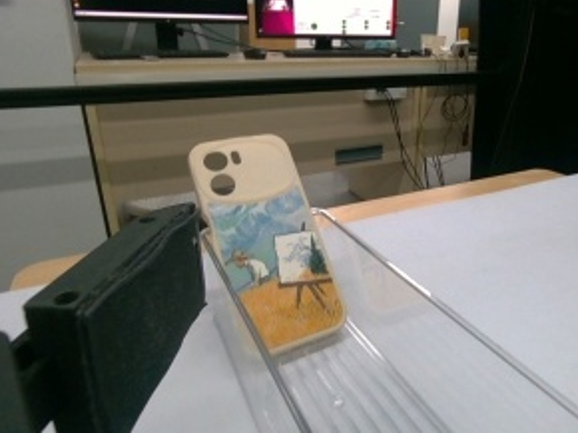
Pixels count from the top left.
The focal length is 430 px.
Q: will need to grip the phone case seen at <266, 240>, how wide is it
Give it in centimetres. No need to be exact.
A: about 8 centimetres
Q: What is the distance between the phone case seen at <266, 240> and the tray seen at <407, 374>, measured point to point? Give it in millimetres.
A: about 135 millimetres
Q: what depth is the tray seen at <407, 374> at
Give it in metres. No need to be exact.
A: about 0.28 metres
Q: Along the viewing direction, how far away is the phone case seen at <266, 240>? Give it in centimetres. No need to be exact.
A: about 32 centimetres
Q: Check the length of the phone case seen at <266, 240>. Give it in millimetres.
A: about 166 millimetres
